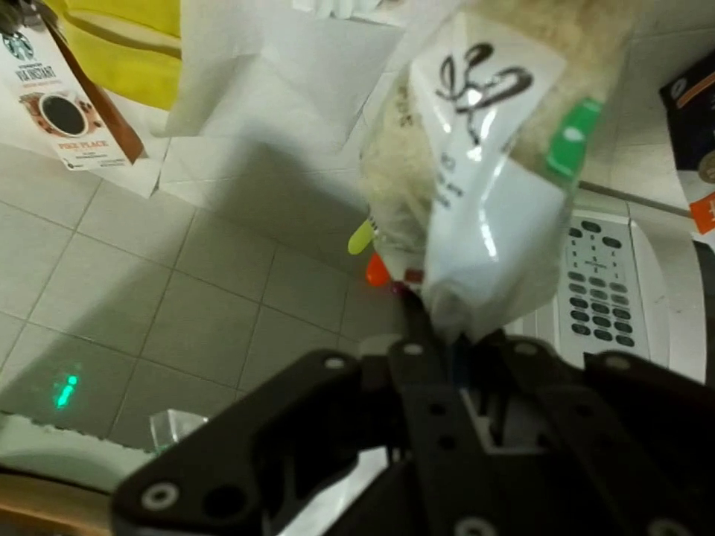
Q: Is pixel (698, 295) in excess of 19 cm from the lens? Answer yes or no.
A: Yes
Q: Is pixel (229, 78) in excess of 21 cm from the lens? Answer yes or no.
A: Yes
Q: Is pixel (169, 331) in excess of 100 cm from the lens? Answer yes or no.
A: No
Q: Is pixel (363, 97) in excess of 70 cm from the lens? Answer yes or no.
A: No
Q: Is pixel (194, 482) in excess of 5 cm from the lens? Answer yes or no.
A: Yes
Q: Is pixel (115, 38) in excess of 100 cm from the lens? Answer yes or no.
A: No
